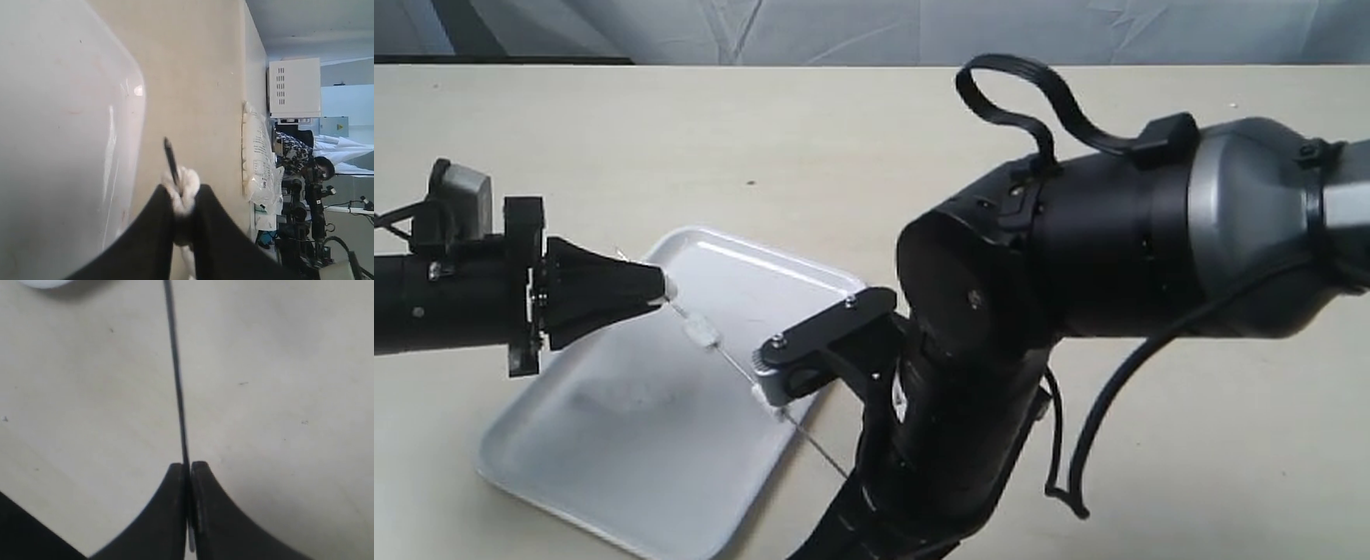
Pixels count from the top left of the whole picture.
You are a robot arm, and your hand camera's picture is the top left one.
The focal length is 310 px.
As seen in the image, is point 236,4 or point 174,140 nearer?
point 174,140

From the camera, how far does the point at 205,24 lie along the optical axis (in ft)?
1.755

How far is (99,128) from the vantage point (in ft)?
0.743

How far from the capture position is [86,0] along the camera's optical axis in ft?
0.710

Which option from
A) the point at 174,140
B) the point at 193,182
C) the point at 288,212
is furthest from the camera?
the point at 288,212

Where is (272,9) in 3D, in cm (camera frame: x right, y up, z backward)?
(36.2, 55.4, -131.3)

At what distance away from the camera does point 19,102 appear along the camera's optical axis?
0.528 ft

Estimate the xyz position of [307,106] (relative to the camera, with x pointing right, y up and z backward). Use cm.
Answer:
(58.8, 16.6, -153.4)

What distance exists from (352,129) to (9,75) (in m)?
5.067

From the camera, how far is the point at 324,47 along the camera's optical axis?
1.860 meters

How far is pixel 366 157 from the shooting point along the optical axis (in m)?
4.001

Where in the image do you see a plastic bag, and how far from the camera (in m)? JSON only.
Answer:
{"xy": [258, 156], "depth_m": 0.831}

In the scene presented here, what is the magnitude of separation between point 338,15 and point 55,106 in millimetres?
1511

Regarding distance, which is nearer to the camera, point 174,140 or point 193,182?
point 193,182

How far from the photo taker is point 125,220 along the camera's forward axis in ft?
0.832

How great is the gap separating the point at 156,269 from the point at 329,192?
5.361ft

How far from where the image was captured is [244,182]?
32.31 inches

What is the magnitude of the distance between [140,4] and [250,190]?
60.9cm
